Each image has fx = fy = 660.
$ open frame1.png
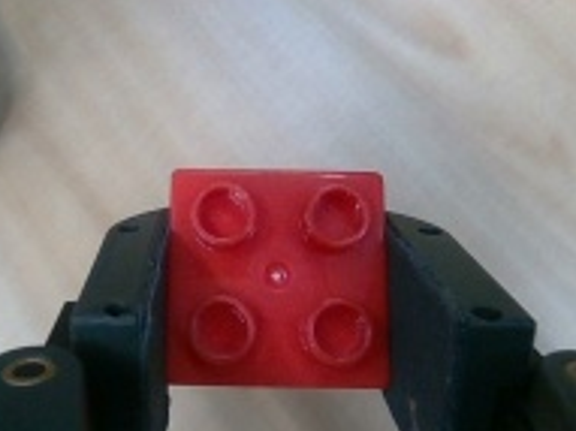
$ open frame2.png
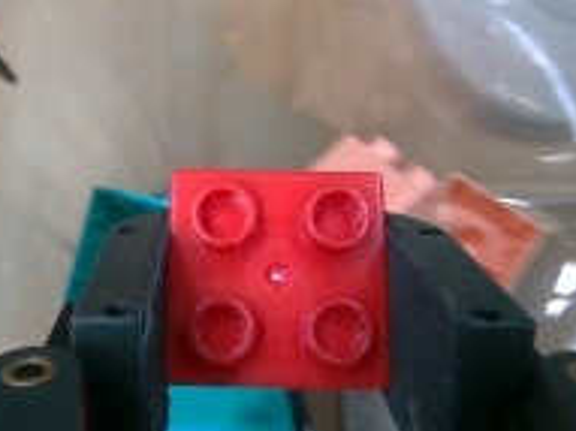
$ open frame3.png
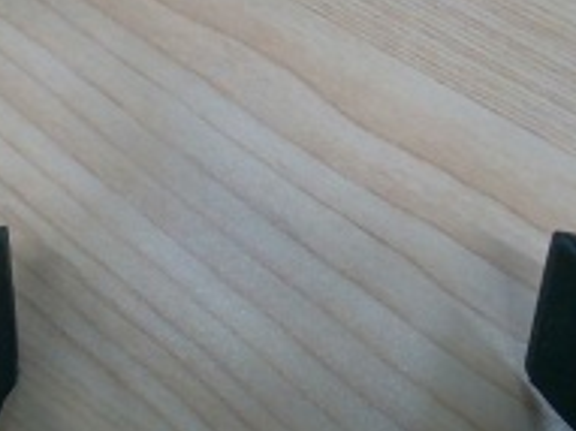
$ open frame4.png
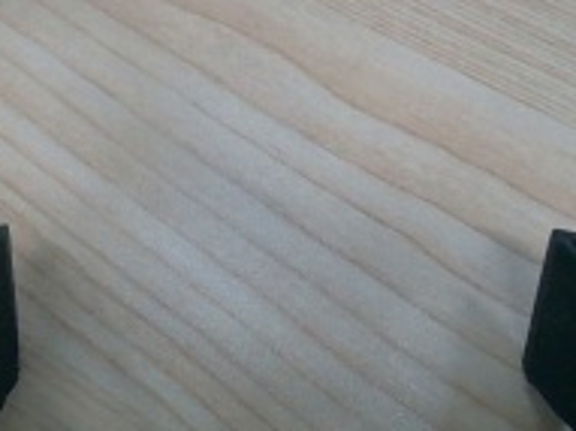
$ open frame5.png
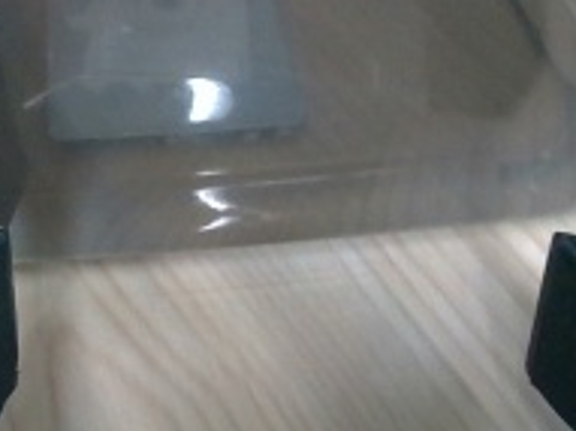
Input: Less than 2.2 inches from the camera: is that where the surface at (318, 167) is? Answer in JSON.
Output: {"result": false}
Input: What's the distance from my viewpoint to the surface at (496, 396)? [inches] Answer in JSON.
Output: {"result_in": 4.4}
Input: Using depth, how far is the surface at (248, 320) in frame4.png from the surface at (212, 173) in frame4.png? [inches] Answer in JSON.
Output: {"result_in": 1.1}
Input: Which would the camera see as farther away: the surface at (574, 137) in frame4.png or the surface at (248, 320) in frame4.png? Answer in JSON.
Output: {"result": "surface at (574, 137) in frame4.png"}
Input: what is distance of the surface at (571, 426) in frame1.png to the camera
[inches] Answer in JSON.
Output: {"result_in": 2.6}
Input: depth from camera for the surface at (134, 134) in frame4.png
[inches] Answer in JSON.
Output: {"result_in": 4.7}
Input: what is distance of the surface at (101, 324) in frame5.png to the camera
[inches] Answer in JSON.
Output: {"result_in": 4.2}
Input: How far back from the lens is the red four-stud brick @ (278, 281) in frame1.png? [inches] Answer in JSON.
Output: {"result_in": 4.1}
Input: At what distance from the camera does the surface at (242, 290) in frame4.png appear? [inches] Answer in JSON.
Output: {"result_in": 4.2}
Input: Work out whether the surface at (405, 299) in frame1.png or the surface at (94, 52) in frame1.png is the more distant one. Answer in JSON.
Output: {"result": "surface at (94, 52) in frame1.png"}
